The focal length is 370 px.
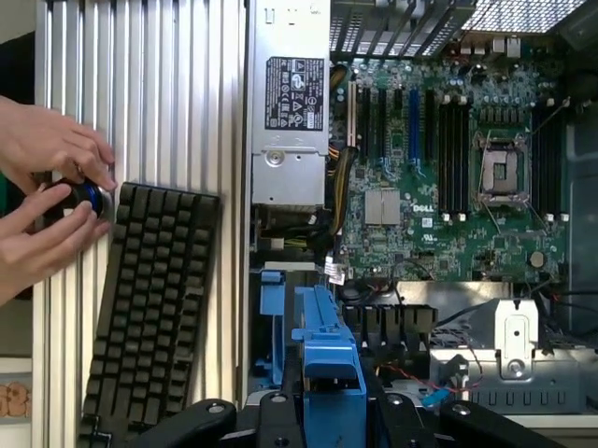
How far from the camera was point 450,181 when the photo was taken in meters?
0.47

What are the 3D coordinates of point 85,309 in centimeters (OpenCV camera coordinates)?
(-27.9, 10.7, 47.9)

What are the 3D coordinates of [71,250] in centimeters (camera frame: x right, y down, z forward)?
(-26.7, 2.6, 42.9)

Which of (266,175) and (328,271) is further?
(328,271)

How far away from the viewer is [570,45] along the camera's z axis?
0.44 m

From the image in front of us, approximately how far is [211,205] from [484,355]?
35.7 cm

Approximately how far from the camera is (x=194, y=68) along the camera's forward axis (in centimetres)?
48.2

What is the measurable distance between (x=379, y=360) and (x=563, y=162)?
0.36 m

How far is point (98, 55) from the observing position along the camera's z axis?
48.2 centimetres

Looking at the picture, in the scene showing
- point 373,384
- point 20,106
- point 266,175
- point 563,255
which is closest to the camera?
point 373,384

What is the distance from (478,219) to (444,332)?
0.499 feet

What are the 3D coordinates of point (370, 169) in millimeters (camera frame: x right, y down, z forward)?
(92, -75, 469)

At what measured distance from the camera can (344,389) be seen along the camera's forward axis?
0.11 metres

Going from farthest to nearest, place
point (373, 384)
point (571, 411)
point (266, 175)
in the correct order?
point (571, 411), point (266, 175), point (373, 384)

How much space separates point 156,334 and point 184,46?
373mm

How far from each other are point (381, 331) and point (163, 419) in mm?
287

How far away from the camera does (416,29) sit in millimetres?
408

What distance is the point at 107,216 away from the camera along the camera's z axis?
47.5 cm

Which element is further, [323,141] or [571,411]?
[571,411]

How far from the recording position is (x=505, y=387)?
15.49 inches

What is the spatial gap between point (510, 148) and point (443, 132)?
0.09 metres

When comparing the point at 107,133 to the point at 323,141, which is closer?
the point at 323,141

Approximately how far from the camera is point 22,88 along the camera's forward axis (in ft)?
2.38
